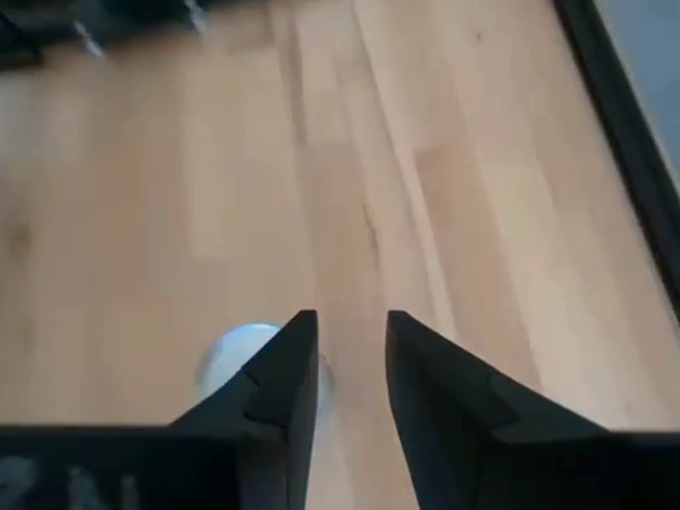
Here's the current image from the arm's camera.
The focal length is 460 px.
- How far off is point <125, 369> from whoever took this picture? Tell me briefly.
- The z-distance from the camera to point <125, 369> is 0.342 meters.
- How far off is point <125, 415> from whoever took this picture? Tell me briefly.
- The z-distance from the camera to point <125, 415> is 0.333 meters.
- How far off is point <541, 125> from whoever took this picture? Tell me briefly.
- The z-distance from the camera to point <541, 125> is 0.378 meters.
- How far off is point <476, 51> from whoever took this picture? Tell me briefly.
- The z-distance from the camera to point <476, 51> is 0.400 meters.
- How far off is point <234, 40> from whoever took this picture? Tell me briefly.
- The z-distance from the camera to point <234, 40> is 0.419 meters.
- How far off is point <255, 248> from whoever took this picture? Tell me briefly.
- The z-distance from the camera to point <255, 248> is 0.363 meters.
